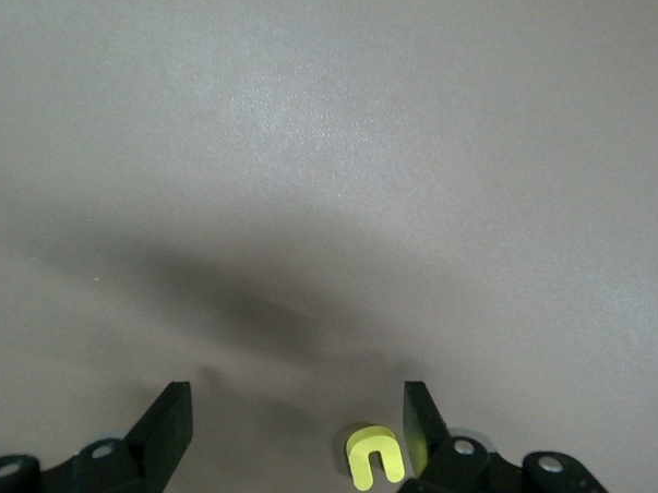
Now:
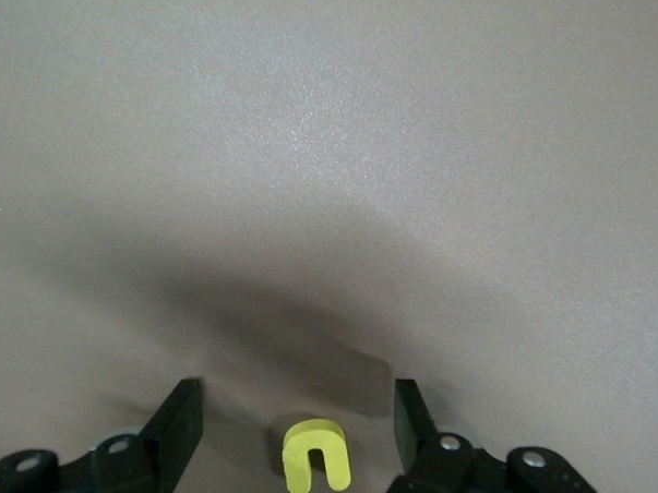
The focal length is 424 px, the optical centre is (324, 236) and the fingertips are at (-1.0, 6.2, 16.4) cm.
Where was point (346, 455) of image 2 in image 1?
[400, 454]
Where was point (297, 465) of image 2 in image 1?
[361, 465]
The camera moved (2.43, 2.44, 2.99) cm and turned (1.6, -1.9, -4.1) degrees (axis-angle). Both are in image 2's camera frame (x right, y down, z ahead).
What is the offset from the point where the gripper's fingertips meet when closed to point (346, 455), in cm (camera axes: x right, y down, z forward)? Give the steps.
Same point in image 1: (400, 454)
Lens distortion: small
Corrected for the turn = (400, 454) rotated by (-1.6, 1.9, 4.1) degrees = (399, 476)
Shift in x = 399 − 346 = 53 px
Pixels from centre = 399 − 324 = 75 px
Depth = (focal length × move right − pixels from centre × move ahead) / shift = (424 × 2.43 − 75 × 2.99) / 53 = (1030.32 − 224.25) / 53 = 806.07 / 53 = 15.2 cm
Right of the camera = (x − centre x) × depth / focal length = (346 − 324) × 15.2 / 424 = 0.8 cm
Down from the camera = (y − centre y) × depth / focal length = (455 − 236) × 15.2 / 424 = 7.9 cm
From the fingertips = (right, down, depth) − fingertips = (0.8, 7.9, 15.2) − (-1.0, 6.2, 16.4) = (1.8, 1.7, -1.2) cm
Between the fingers? maybe
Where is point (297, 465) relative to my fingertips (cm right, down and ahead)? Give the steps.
Same point in image 1: (361, 465)
Lens distortion: small
Corrected for the turn = (361, 465) rotated by (-1.6, 1.9, 4.1) degrees = (359, 484)
Shift in x = 359 − 297 = 62 px
Pixels from centre = 359 − 324 = 35 px
Depth = (focal length × move right − pixels from centre × move ahead) / shift = (424 × 2.43 − 35 × 2.99) / 62 = (1030.32 − 104.65) / 62 = 925.67 / 62 = 14.9 cm
Right of the camera = (x − centre x) × depth / focal length = (297 − 324) × 14.9 / 424 = -0.9 cm
Down from the camera = (y − centre y) × depth / focal length = (465 − 236) × 14.9 / 424 = 8.0 cm
From the fingertips = (right, down, depth) − fingertips = (-0.9, 8.0, 14.9) − (-1.0, 6.2, 16.4) = (0.1, 1.8, -1.5) cm
Between the fingers? maybe
